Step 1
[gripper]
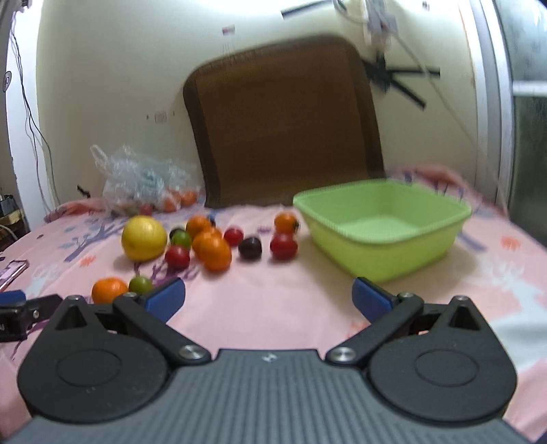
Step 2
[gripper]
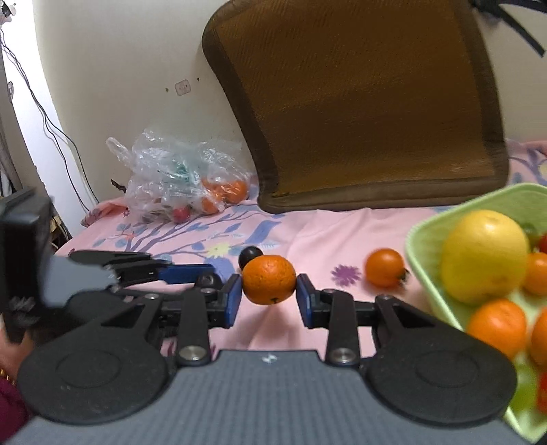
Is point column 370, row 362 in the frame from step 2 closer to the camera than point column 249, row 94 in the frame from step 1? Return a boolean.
true
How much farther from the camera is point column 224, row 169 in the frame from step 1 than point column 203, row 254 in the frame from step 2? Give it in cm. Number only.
24.2
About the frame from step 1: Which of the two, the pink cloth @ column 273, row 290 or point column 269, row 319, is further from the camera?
pink cloth @ column 273, row 290
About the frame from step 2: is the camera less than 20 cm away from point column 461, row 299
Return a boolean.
true
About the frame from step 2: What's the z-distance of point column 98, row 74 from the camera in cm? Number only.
43.1
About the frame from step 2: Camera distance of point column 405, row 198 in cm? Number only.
26.4
